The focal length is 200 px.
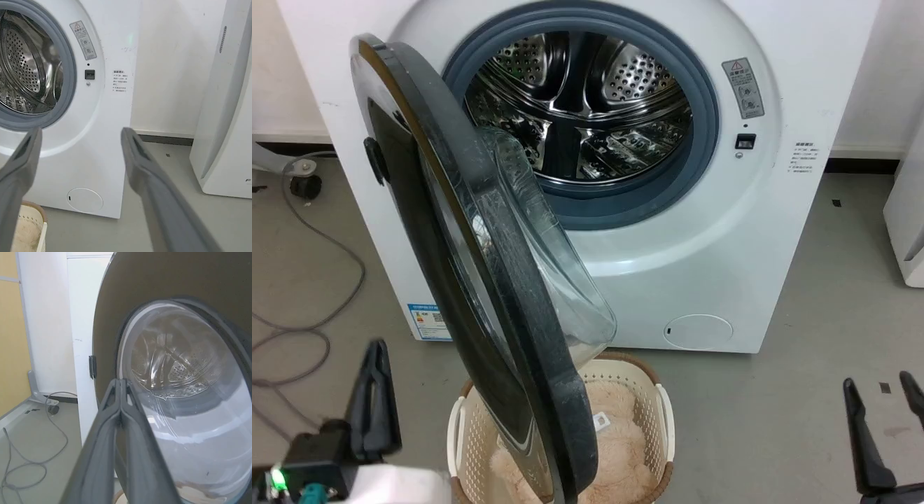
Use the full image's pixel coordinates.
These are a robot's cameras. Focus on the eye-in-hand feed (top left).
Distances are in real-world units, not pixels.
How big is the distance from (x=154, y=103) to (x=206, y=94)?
0.243 meters

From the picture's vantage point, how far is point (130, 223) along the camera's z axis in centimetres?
66.7

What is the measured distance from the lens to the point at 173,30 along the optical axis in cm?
84.8

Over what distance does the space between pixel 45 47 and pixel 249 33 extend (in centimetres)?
65.5

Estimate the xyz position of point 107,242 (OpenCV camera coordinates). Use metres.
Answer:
(-0.055, 0.349, 0.600)

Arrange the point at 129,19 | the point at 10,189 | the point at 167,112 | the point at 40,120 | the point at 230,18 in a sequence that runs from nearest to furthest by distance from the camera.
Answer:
the point at 10,189, the point at 129,19, the point at 40,120, the point at 230,18, the point at 167,112

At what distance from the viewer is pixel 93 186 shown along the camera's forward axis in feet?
1.896

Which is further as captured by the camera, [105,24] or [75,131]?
[75,131]

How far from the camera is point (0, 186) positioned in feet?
0.217

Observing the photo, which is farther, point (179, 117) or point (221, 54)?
point (179, 117)

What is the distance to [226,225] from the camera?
28.20 inches

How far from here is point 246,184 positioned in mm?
775

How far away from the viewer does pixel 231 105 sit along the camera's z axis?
66.9 cm

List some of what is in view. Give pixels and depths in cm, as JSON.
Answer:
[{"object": "machine", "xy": [102, 160], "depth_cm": 53.1}]

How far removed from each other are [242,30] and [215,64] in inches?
6.43

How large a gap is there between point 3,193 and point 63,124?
454 mm

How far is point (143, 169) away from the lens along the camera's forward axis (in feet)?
0.282

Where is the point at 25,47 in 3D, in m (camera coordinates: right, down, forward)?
(-0.410, -0.329, 0.749)
